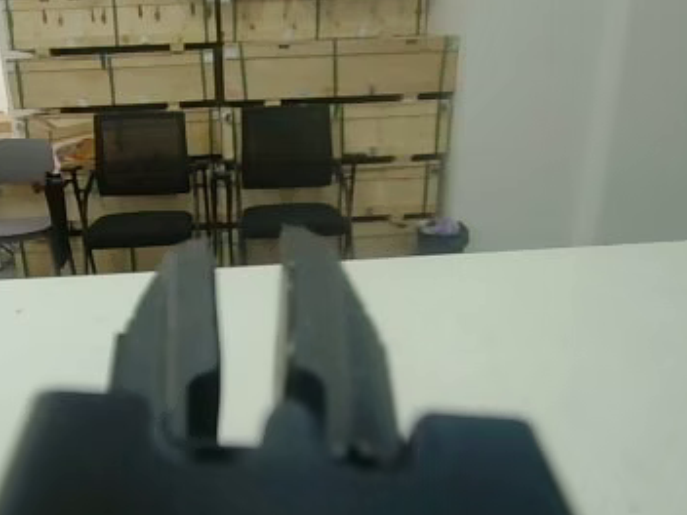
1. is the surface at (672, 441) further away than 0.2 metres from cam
Yes.
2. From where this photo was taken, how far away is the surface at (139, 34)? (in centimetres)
260.8 centimetres.
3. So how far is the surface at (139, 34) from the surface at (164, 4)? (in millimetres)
174 millimetres.
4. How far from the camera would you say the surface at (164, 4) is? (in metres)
2.615 metres.
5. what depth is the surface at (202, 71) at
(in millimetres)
2683 millimetres.
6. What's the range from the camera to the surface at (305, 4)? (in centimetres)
278.1 centimetres.
